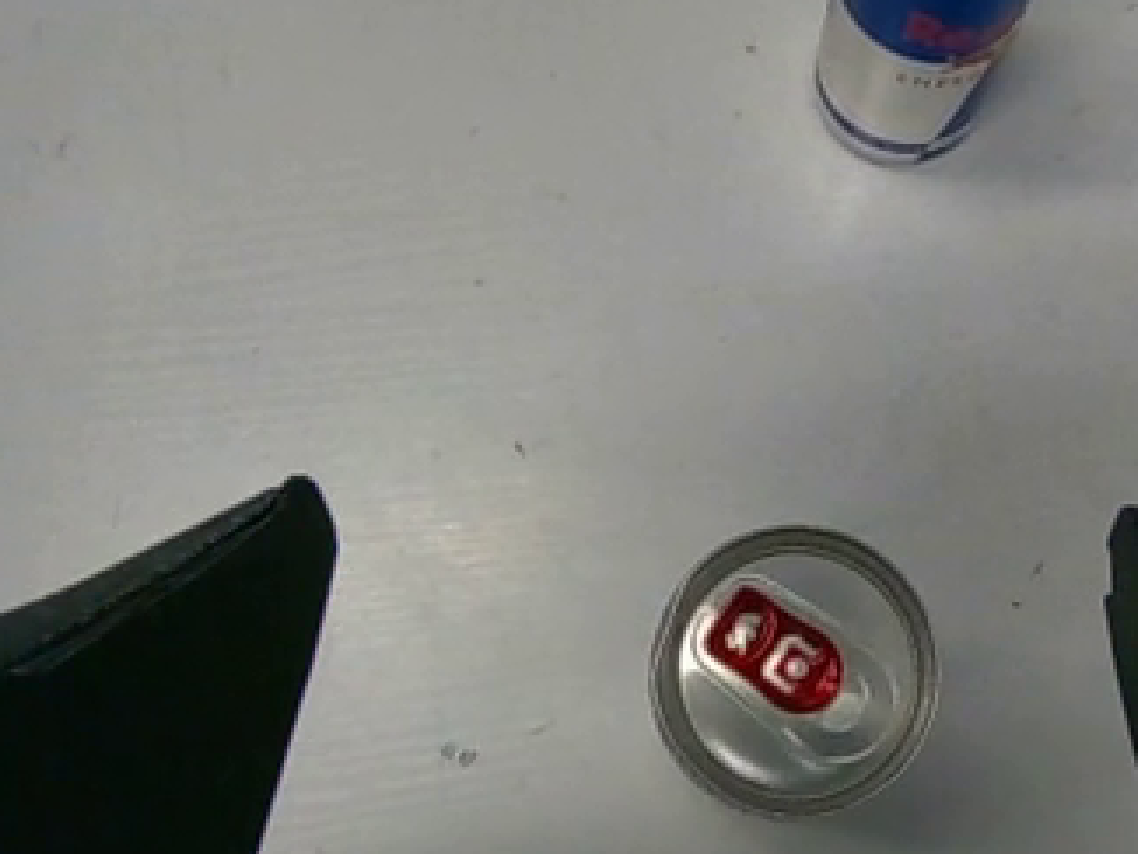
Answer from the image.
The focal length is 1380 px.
Question: For my lab report, what is the width of the silver can at (793, 659)?
Answer: 2.0 inches

